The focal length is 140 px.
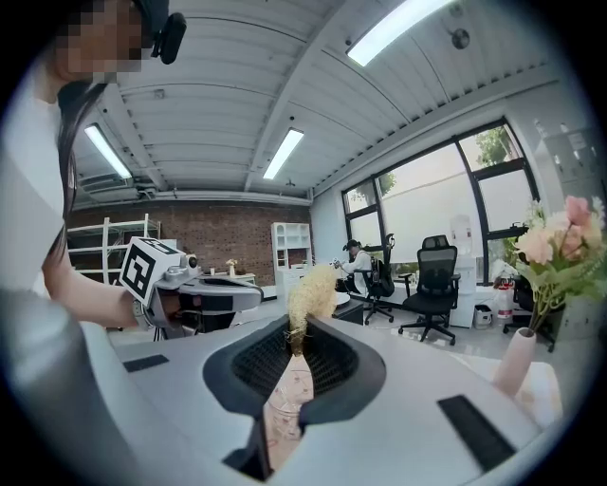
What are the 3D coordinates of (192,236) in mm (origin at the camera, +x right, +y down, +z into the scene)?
(-2231, -188, 2566)

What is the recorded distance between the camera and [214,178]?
2527 millimetres

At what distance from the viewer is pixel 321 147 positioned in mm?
2144

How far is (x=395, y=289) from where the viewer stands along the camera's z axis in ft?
6.768

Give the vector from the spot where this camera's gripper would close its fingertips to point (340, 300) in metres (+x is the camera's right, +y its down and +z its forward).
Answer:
(0.145, 0.133, 0.355)

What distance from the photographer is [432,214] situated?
170.8 centimetres

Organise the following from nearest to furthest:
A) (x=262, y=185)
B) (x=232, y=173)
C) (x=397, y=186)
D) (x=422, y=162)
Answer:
(x=422, y=162) → (x=397, y=186) → (x=232, y=173) → (x=262, y=185)

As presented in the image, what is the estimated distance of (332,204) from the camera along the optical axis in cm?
329.8

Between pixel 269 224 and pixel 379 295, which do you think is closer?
pixel 379 295

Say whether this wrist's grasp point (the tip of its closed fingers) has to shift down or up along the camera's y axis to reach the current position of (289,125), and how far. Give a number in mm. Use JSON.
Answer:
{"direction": "up", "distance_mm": 1700}

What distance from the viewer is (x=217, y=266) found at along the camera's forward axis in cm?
276.8

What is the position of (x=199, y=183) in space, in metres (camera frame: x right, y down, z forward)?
(-2.123, -1.323, 2.544)

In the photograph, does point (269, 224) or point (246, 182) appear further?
point (269, 224)

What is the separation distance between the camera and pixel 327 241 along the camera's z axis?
11.312ft

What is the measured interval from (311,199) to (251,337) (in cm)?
389.8

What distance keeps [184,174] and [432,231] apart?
173.05 inches

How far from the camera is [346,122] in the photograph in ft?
5.284

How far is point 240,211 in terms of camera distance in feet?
10.176

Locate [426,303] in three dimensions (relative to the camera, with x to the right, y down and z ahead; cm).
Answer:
(133.5, 60.5, 115.7)

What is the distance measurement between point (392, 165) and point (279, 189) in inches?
100.82

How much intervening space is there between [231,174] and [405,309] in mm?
3963

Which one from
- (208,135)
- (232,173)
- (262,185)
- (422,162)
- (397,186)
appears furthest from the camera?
(262,185)

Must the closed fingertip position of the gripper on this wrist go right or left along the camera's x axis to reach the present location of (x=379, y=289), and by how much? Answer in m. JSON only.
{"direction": "right", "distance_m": 1.102}

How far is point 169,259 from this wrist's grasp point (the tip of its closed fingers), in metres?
0.165

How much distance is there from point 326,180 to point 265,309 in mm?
3195

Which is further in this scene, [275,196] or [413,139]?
[275,196]

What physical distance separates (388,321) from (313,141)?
2957 millimetres
